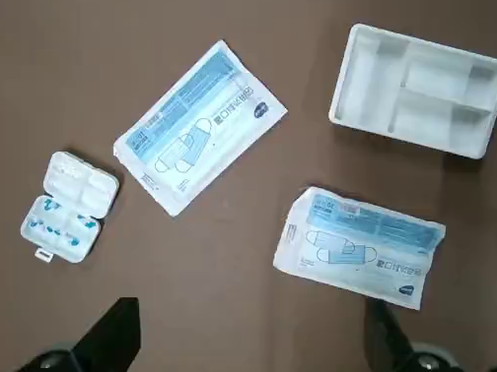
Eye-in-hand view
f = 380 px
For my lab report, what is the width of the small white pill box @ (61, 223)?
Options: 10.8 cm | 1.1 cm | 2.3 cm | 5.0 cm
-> 10.8 cm
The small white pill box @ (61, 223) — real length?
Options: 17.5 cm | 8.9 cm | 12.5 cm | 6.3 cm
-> 17.5 cm
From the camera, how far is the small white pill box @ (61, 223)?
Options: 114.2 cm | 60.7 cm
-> 60.7 cm
